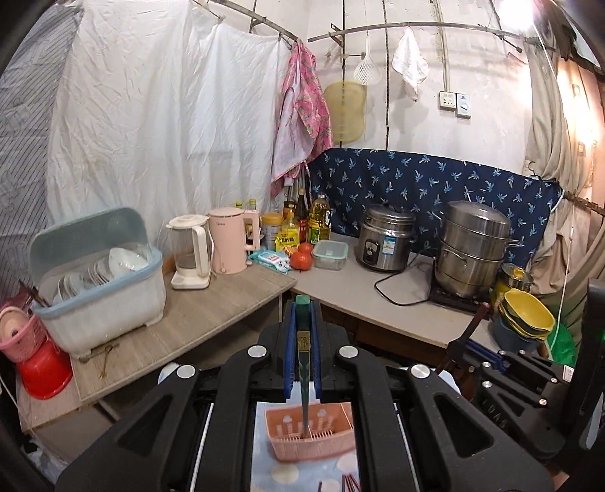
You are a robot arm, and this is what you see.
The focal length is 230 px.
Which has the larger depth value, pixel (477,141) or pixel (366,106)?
pixel (366,106)
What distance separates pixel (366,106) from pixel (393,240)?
approximately 32.0 in
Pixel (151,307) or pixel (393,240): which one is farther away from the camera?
pixel (393,240)
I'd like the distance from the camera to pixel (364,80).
approximately 41.8 in
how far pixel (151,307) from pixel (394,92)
approximately 57.0 in
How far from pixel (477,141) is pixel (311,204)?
approximately 38.0 in
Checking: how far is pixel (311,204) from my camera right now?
approximately 46.9 in
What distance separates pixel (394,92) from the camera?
approximately 39.7 in
